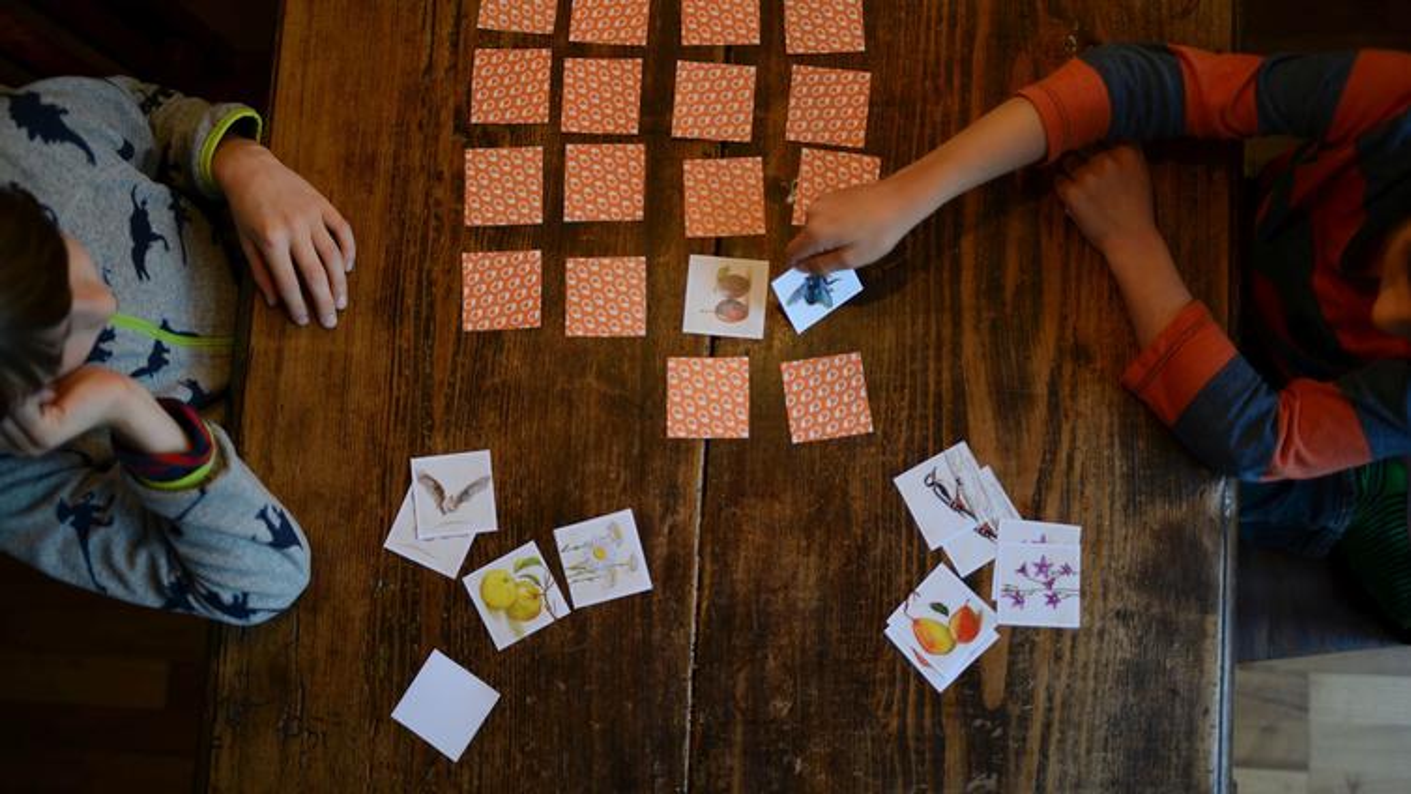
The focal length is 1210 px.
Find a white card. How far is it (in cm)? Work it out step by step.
Location: (446, 705)
Endpoints: (431, 652), (459, 759)
Size in the image = √((459 - 431)² + (759 - 652)²) = 111 px
Real size ≈ 7.6 cm
Depth = focal length · real size / size in the image = 1210 · 7.6 / 111 = 82.8 cm
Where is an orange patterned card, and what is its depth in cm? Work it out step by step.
Location: (826, 397)
Endpoints: (803, 362), (850, 435)
Size in the image = √((850 - 803)² + (435 - 362)²) = 87 px
Real size ≈ 6.0 cm
Depth = focal length · real size / size in the image = 1210 · 6.0 / 87 = 83.4 cm
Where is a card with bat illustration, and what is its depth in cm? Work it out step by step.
Location: (453, 495)
Endpoints: (451, 536), (457, 454)
Size in the image = √((457 - 451)² + (536 - 454)²) = 82 px
Real size ≈ 5.8 cm
Depth = focal length · real size / size in the image = 1210 · 5.8 / 82 = 85.6 cm
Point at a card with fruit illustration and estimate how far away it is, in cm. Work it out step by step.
Location: (517, 596)
Endpoints: (494, 645), (538, 545)
Size in the image = √((538 - 494)² + (645 - 545)²) = 109 px
Real size ≈ 7.5 cm
Depth = focal length · real size / size in the image = 1210 · 7.5 / 109 = 83.3 cm
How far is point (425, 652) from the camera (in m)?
0.840
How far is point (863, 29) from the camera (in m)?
0.881
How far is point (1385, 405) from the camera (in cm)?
79.8
